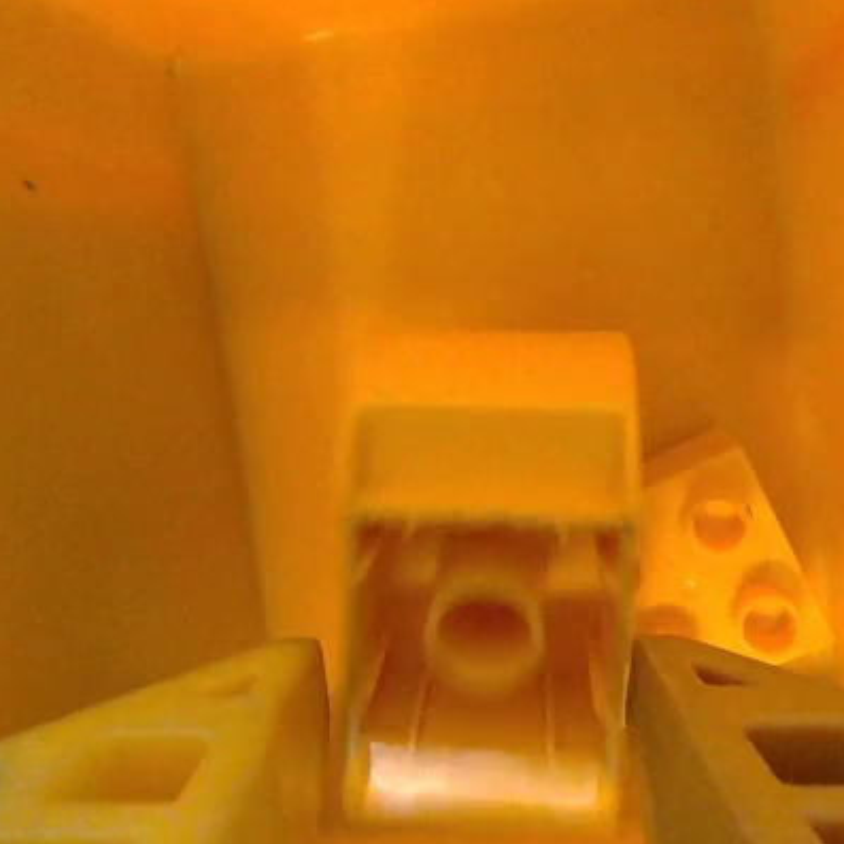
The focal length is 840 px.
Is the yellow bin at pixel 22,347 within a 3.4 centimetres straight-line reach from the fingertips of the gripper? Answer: no
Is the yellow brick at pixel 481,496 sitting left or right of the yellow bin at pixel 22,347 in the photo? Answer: right
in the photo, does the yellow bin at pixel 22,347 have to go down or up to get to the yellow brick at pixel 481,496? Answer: down
